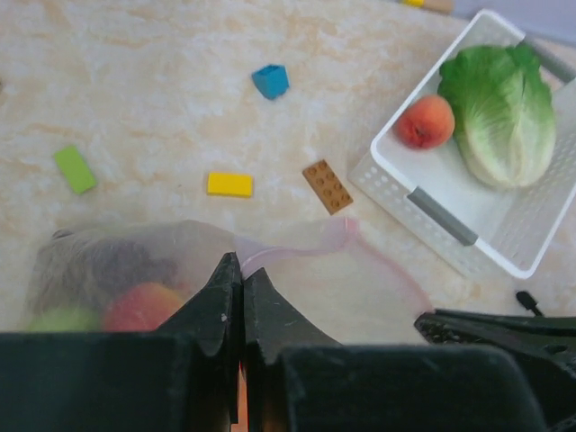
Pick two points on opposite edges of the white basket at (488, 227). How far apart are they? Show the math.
Real span ≈ 23.5 cm
Edge pixels: (415, 90), (566, 209)
Apparent span = √((566 - 415)² + (209 - 90)²) = 192 px
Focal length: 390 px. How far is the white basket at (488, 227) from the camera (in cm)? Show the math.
Depth = focal length × real span / apparent span = 390 × 23.5 / 192 = 47.7 cm
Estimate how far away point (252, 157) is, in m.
0.473
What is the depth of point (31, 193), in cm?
41.9
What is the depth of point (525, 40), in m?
0.493
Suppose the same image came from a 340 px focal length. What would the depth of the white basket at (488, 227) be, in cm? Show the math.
Depth = focal length × real span / apparent span = 340 × 23.5 / 192 = 41.6 cm
